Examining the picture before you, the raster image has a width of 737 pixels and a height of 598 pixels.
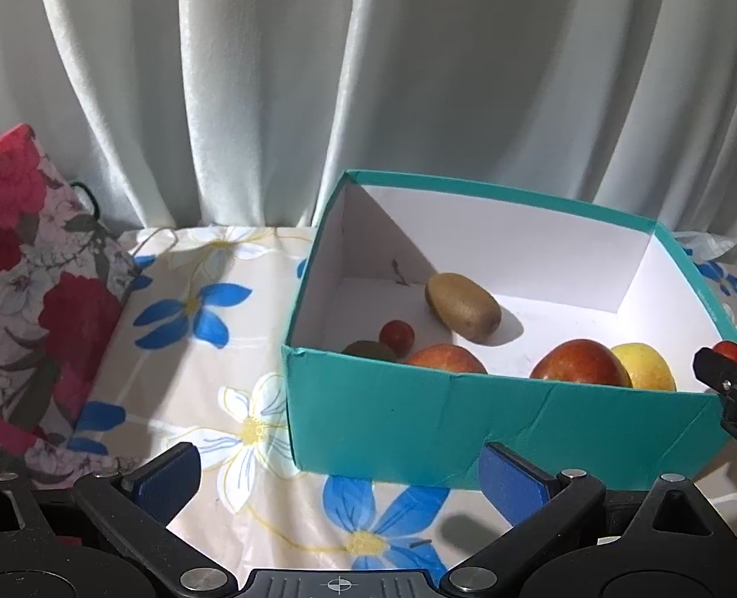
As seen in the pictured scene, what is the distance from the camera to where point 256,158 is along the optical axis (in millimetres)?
422

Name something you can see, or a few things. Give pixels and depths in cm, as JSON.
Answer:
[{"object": "glossy cloth", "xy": [227, 360], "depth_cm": 33.6}]

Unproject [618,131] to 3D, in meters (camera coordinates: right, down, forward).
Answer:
(0.302, -0.206, 0.466)

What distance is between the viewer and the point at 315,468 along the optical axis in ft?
0.869

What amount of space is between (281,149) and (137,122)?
15.4 centimetres

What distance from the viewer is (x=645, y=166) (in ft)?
1.583

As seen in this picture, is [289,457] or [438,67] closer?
[289,457]

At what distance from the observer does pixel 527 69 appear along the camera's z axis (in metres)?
0.415

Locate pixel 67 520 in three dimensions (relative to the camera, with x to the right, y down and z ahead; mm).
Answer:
(-61, 44, 69)

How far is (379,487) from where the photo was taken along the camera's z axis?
26.4 cm

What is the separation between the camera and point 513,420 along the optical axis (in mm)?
213

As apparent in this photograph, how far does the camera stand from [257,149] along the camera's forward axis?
417 millimetres

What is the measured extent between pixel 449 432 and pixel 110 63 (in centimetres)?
42.3

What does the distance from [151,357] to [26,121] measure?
12.73 inches

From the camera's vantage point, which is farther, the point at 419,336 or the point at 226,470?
the point at 419,336

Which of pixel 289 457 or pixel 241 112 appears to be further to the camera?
pixel 241 112

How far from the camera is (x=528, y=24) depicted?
381 millimetres

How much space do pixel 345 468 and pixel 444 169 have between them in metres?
0.344
